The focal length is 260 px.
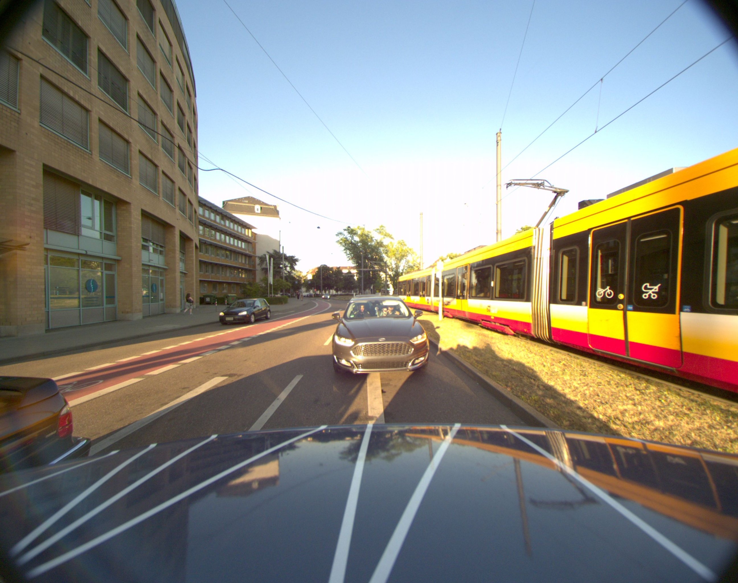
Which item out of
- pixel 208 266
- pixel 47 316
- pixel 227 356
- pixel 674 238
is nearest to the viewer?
pixel 674 238

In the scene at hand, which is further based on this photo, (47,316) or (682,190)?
(47,316)

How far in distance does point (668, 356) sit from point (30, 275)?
18.4 metres

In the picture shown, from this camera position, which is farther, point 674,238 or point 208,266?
point 208,266

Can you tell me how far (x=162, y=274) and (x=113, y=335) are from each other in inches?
430

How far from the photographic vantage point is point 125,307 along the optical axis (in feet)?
48.7

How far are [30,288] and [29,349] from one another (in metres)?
3.28

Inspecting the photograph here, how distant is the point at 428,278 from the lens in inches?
744

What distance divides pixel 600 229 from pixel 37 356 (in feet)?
47.9

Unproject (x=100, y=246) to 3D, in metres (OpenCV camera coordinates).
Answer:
(-14.30, -2.55, 13.72)

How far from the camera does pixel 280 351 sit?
7.80 meters

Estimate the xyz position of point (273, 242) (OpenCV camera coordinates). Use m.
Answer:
(-23.69, -12.54, 63.42)

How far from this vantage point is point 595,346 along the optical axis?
502 centimetres

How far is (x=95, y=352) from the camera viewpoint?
8427mm

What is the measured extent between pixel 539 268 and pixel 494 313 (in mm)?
2609

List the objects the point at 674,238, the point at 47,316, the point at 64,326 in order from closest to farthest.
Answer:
the point at 674,238
the point at 47,316
the point at 64,326

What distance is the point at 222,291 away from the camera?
46.8 meters

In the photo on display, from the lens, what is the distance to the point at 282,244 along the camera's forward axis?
6533cm

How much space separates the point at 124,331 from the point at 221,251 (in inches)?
1524

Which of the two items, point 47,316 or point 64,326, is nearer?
point 47,316

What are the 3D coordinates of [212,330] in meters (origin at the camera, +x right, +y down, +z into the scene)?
(-8.17, 1.85, 13.43)

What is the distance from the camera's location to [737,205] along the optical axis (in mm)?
3091

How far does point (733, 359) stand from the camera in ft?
10.1
